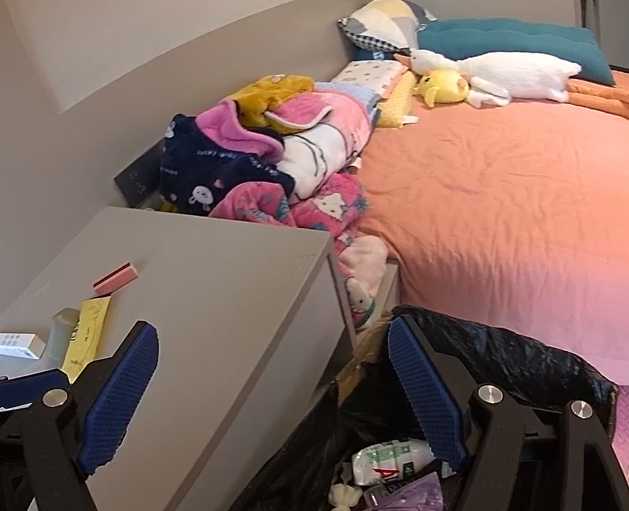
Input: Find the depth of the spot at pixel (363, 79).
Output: Around 131.0 centimeters.
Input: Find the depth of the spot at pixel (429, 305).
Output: Around 81.1 centimeters.
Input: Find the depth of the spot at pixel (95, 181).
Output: Around 59.3 centimeters.
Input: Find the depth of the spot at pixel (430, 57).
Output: Around 129.9 centimeters.
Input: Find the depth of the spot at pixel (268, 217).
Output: Around 58.3 centimeters.
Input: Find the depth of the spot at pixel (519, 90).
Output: Around 111.4 centimeters.
